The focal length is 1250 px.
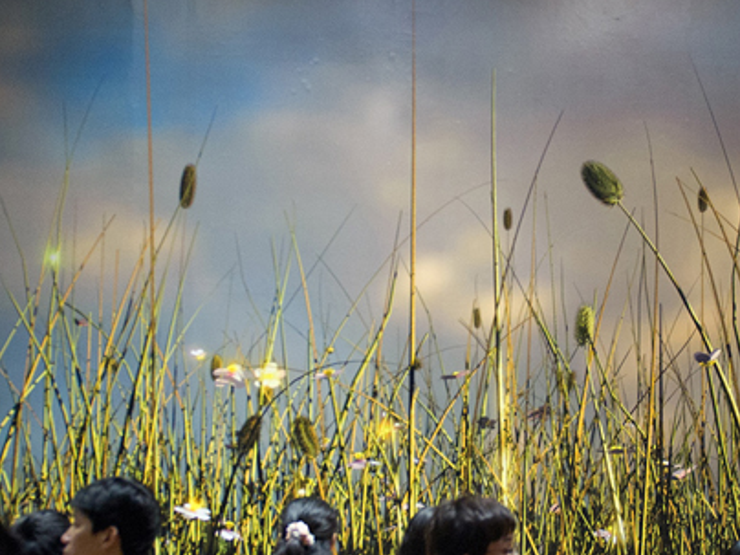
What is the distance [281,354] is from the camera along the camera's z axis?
4.59 meters

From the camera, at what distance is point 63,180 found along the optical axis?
4724 mm

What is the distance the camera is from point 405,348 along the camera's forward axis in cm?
451

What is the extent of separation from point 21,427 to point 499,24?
227cm

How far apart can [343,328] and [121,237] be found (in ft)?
2.89

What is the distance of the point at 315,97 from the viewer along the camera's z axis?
4.62 metres

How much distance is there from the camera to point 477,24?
15.0 ft

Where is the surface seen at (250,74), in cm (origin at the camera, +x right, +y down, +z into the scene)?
(-43, -75, 466)

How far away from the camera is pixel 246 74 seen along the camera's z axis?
4.66 m

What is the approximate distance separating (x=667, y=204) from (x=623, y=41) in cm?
62

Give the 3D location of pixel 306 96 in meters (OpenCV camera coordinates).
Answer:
(-0.22, -0.66, 4.62)

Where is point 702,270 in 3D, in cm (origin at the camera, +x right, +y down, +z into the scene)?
(121, -3, 443)

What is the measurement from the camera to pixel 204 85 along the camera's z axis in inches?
184

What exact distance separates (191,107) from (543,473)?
1853 millimetres

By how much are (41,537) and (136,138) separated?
2244mm

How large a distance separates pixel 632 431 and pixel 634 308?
0.44 metres

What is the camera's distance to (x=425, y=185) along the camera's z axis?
15.0 feet

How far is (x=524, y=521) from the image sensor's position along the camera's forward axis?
4366 millimetres
